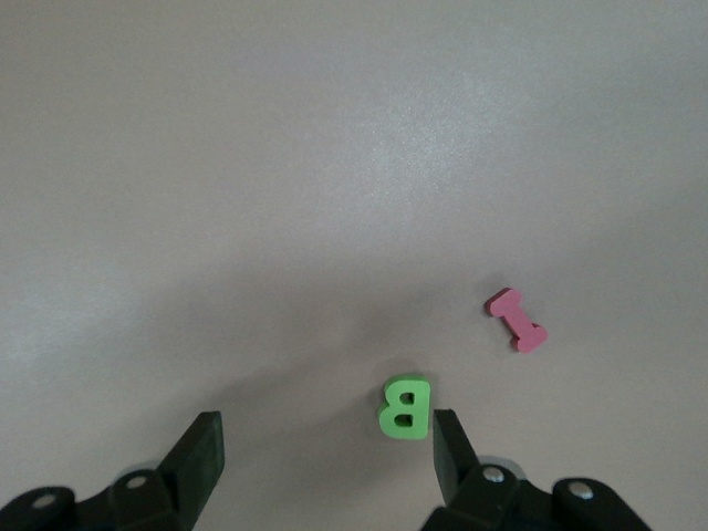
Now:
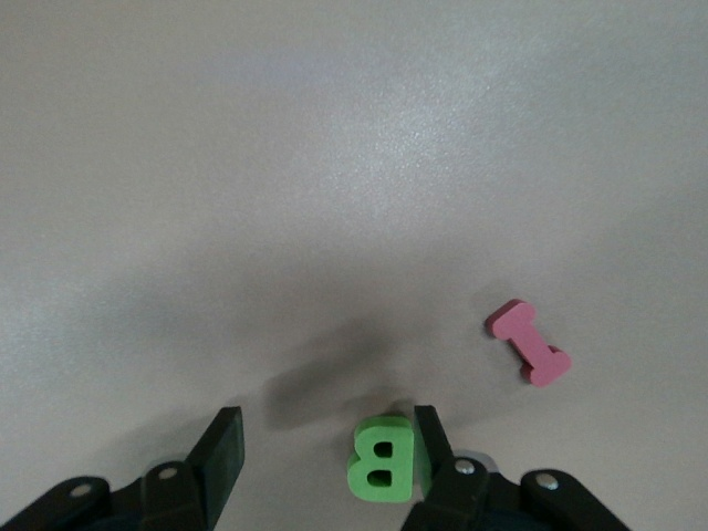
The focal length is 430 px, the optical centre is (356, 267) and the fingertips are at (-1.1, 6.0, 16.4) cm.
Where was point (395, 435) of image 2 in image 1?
[416, 387]
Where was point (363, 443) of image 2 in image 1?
[391, 393]
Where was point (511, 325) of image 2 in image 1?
[504, 307]
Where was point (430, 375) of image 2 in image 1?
[441, 344]
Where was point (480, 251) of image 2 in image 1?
[481, 251]
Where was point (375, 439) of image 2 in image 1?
[401, 390]
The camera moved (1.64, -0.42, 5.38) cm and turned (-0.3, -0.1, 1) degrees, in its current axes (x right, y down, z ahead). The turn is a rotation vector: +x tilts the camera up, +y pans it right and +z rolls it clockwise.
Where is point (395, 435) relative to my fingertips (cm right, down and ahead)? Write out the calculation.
Match in image 1: (416, 387)
Lens distortion: small
With the camera's turn undone = (416, 387) rotated by (0.3, 0.1, -1) degrees = (419, 384)
Shift in y = 384 - 435 = -51 px
Pixels from centre = 384 - 267 = 117 px
Depth = (focal length * move down - pixels from centre * move ahead) / shift = (430 * (-0.42) - 117 * 5.38) / (-51) = (-180.6 - 629.46) / (-51) = -810.06 / (-51) = 15.9 cm
Right of the camera = (x - centre x) * depth / focal length = (395 - 356) * 15.9 / 430 = 1.4 cm
Down from the camera = (y - centre y) * depth / focal length = (435 - 267) * 15.9 / 430 = 6.2 cm
From the fingertips = (right, down, depth) - fingertips = (1.4, 6.2, 15.9) - (-1.1, 6.0, 16.4) = (2.5, 0.2, -0.5) cm
Is that point where the fingertips would close? maybe
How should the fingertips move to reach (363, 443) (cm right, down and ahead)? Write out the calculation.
Match in image 1: (391, 393)
Lens distortion: small
With the camera's turn undone = (391, 393) rotated by (0.3, 0.1, -1) degrees = (394, 390)
Shift in y = 390 - 443 = -53 px
Pixels from centre = 390 - 267 = 123 px
Depth = (focal length * move down - pixels from centre * move ahead) / shift = (430 * (-0.42) - 123 * 5.38) / (-53) = (-180.6 - 661.74) / (-53) = -842.34 / (-53) = 15.9 cm
Right of the camera = (x - centre x) * depth / focal length = (363 - 356) * 15.9 / 430 = 0.3 cm
Down from the camera = (y - centre y) * depth / focal length = (443 - 267) * 15.9 / 430 = 6.5 cm
From the fingertips = (right, down, depth) - fingertips = (0.3, 6.5, 15.9) - (-1.1, 6.0, 16.4) = (1.4, 0.5, -0.5) cm
Is that point where the fingertips would close? yes
